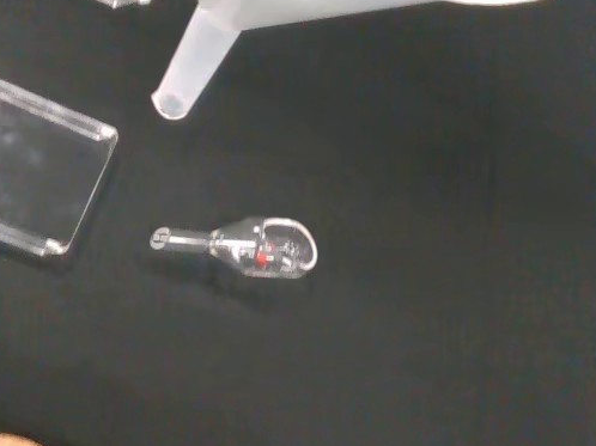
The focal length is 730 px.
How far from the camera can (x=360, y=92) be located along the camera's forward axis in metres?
0.593

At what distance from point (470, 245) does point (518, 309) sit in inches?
2.26

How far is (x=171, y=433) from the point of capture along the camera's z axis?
389 mm

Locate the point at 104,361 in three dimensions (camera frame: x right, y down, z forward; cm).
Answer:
(-10.4, 7.5, 39.3)

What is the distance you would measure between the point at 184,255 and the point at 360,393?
138 millimetres

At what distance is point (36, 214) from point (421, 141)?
0.312m

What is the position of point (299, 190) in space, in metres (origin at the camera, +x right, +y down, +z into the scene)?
(0.001, -0.023, 0.512)

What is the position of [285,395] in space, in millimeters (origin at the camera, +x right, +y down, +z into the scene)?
(-7, 101, 428)

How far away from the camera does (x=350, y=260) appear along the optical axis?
500 mm

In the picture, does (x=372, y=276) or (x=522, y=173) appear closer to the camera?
(x=372, y=276)

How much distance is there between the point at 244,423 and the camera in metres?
0.409

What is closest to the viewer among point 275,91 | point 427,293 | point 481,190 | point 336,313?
point 336,313

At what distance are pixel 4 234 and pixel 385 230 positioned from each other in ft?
0.846

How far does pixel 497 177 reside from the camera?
24.04 inches

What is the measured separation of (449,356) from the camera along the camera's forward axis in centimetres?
49.4

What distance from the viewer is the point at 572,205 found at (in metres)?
0.634

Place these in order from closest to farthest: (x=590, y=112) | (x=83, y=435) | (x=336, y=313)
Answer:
(x=83, y=435) → (x=336, y=313) → (x=590, y=112)

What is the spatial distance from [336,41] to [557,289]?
0.877 feet

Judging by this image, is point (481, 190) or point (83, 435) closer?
point (83, 435)

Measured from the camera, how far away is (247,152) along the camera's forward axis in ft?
1.674

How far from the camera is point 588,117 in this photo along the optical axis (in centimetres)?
71.4

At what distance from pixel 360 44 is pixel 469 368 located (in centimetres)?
28.8

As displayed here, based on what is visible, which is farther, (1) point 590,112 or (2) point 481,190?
(1) point 590,112
